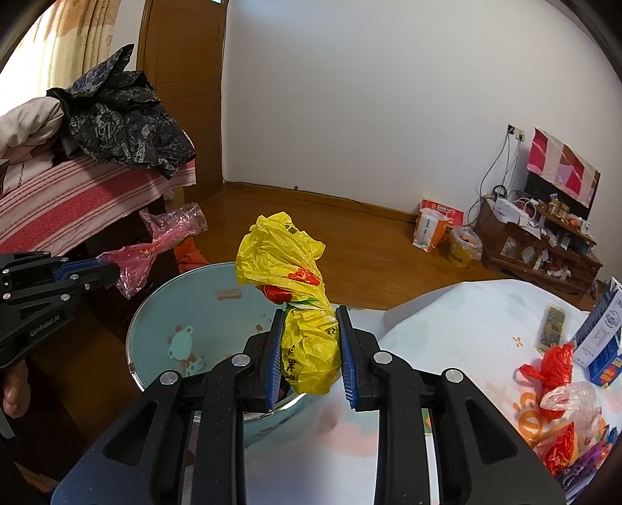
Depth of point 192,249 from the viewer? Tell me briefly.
130 centimetres, roughly.

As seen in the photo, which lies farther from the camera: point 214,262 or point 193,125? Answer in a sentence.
Point 193,125 is further.

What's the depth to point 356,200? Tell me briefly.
202 centimetres or so.

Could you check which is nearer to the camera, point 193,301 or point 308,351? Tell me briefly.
Should be point 308,351.

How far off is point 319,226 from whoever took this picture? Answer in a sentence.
It's roughly 174 centimetres from the lens.

